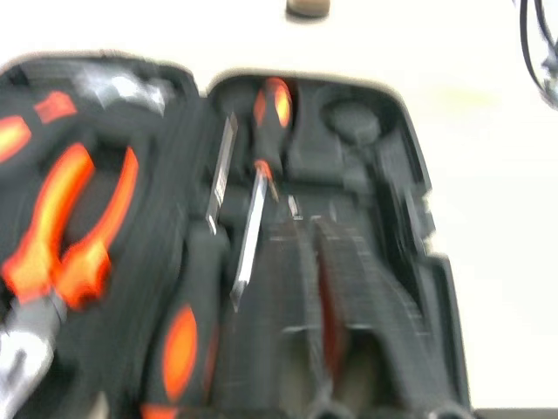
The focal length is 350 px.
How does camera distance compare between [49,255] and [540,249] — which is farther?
[540,249]

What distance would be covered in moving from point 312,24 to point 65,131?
0.252 metres

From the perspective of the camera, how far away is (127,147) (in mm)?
201

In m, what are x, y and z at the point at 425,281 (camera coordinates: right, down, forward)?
(0.069, 0.034, 0.163)

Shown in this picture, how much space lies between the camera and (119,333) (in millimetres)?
138

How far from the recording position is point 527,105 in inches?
11.50

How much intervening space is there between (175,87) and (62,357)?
0.173 m

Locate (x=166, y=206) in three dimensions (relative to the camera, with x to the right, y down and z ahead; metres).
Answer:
(-0.057, -0.002, 0.174)

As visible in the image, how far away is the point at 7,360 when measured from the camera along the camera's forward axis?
13.5 centimetres

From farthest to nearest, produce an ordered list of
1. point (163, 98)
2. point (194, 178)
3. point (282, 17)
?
point (282, 17) > point (163, 98) > point (194, 178)

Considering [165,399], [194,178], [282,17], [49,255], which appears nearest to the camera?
[165,399]

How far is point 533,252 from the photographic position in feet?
0.681

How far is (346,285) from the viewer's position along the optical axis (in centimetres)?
6.3

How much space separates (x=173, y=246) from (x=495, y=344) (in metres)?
0.169

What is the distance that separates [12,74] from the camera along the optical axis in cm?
22.3

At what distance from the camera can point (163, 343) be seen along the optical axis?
0.140 m

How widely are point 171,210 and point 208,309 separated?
2.13 inches

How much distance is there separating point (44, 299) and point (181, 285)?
5.8cm

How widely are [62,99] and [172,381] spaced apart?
0.593ft

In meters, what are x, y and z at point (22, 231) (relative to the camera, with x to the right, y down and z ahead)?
(-0.123, 0.010, 0.163)

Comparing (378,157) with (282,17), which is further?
(282,17)

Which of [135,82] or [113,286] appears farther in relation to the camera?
[135,82]

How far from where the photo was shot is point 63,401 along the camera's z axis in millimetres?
128
